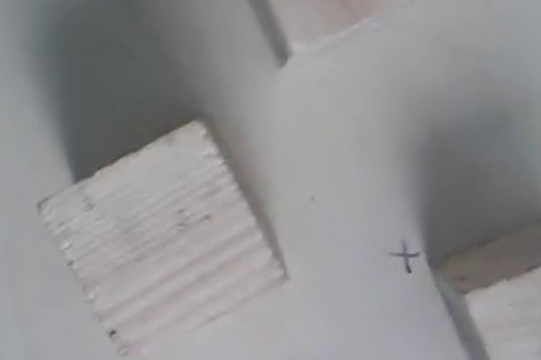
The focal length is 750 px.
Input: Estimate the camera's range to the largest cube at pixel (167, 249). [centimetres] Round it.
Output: 19 cm
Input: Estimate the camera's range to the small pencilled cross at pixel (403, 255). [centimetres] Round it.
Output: 23 cm
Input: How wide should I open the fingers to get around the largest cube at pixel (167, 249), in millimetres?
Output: 48 mm
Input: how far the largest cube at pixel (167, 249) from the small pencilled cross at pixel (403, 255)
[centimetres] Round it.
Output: 8 cm
